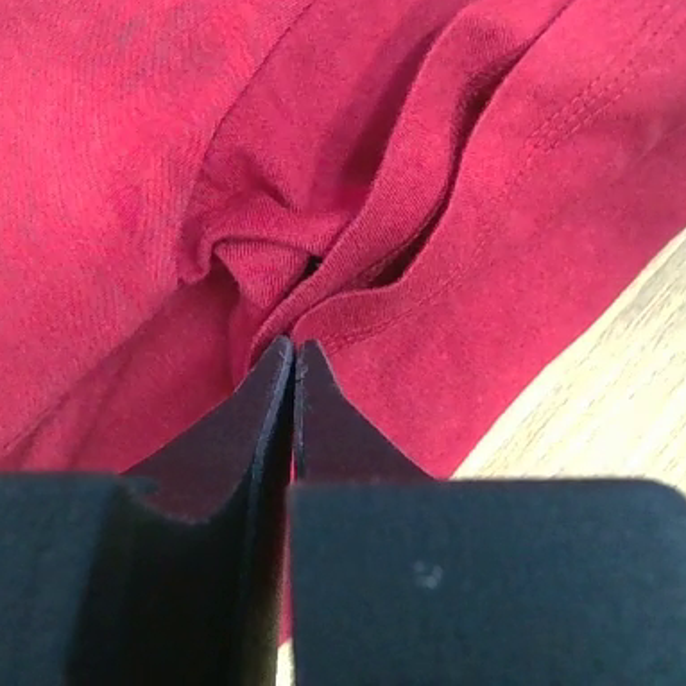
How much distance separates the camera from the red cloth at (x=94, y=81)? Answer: 15.4 centimeters.
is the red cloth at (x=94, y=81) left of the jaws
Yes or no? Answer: Yes.
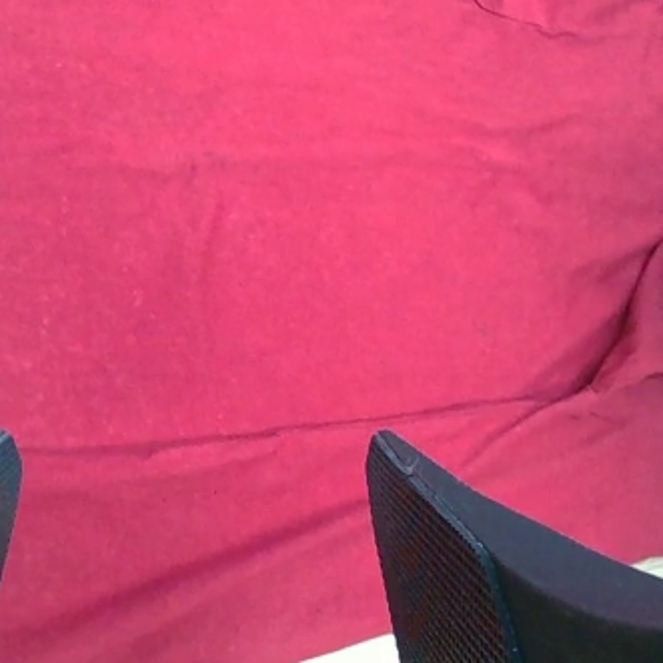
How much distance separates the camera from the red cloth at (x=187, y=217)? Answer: 38.6 centimeters.
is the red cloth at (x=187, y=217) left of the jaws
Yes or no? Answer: Yes.
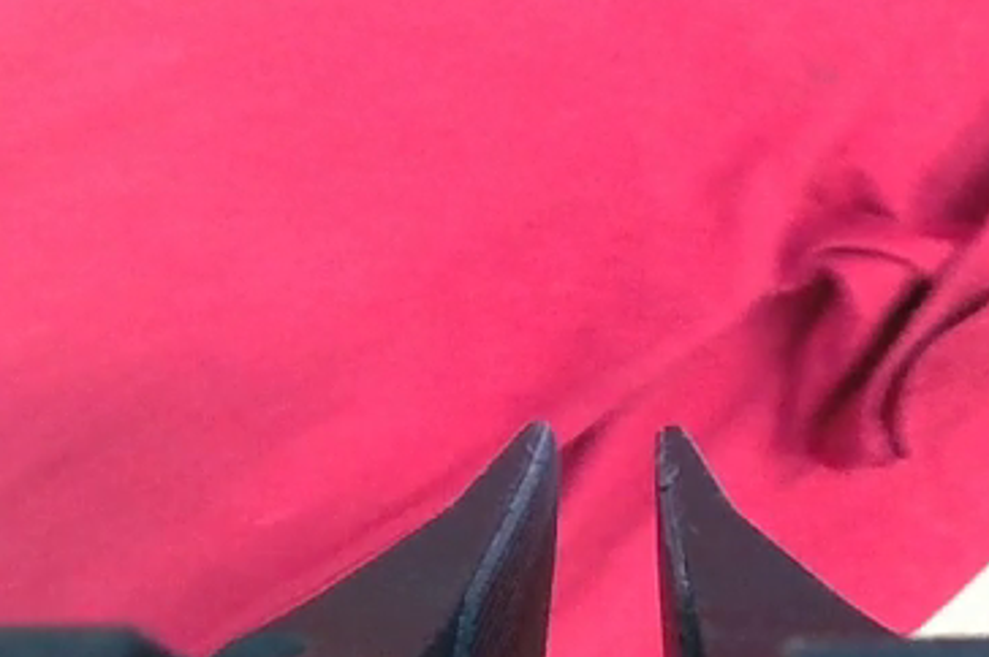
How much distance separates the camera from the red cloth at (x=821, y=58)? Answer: 24.8 centimeters.
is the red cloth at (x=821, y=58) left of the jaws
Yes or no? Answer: No.
